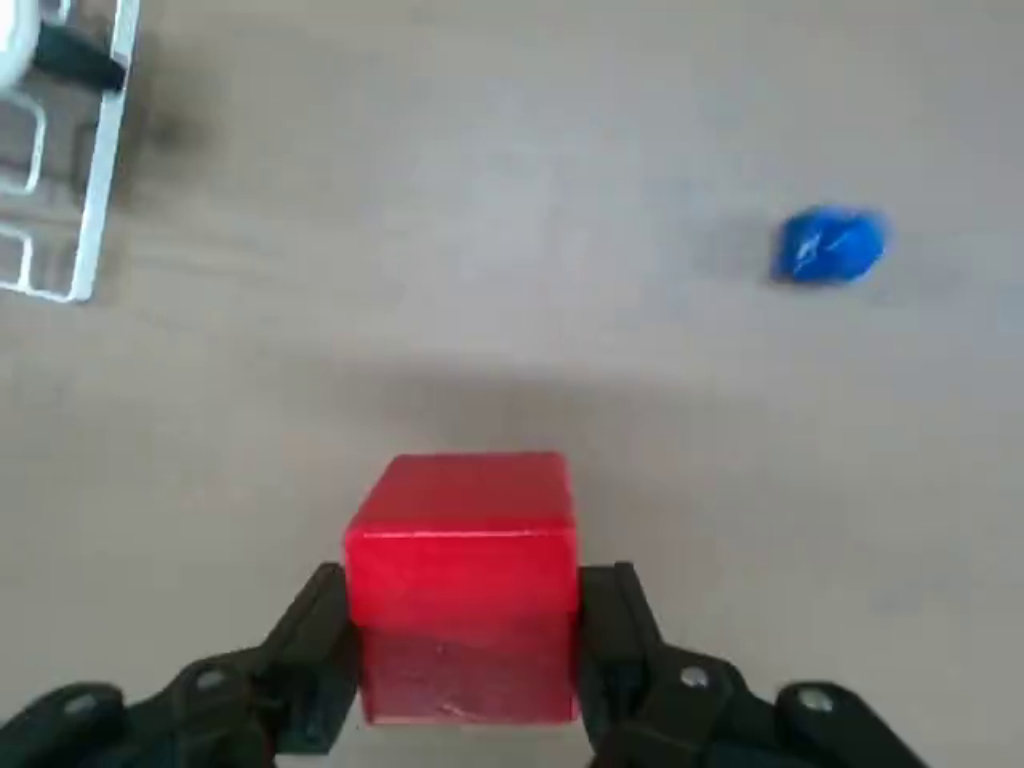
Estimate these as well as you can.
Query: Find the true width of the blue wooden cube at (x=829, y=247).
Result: Just about 3.7 centimetres.
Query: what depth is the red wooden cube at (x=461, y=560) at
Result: Around 11.8 centimetres.
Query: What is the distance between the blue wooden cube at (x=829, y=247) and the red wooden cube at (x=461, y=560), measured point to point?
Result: The distance is about 24.7 centimetres.
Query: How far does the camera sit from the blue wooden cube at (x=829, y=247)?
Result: About 28.3 centimetres.
